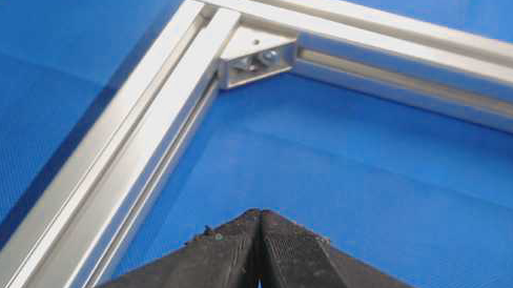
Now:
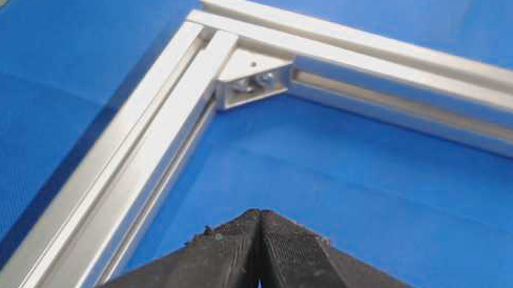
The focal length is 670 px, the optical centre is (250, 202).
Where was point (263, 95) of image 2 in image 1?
[267, 73]
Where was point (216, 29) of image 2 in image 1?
[217, 7]
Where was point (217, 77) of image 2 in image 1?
[219, 55]
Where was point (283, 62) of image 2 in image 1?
[286, 40]
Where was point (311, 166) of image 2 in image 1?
[313, 145]
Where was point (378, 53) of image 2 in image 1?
[381, 29]
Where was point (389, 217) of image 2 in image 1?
[392, 196]
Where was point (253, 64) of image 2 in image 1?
[256, 42]
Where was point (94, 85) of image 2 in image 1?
[93, 65]
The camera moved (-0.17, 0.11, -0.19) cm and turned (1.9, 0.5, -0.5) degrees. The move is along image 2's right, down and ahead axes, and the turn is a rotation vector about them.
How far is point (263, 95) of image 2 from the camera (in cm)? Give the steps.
Match in image 1: (267, 73)
Lens distortion: small
With the camera's turn undone = (267, 73) rotated by (-1.9, -0.5, 0.5) degrees = (262, 96)
Shift in x = 262 − 263 = -1 px, too small to triangulate
Depth ≈ 32.6 cm
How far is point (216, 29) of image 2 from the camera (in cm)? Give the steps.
Match in image 1: (217, 7)
Lens distortion: small
With the camera's turn undone = (217, 7) rotated by (-1.9, -0.5, 0.5) degrees = (213, 30)
Shift in x = 213 − 216 = -3 px, too small to triangulate
Depth ≈ 32.6 cm
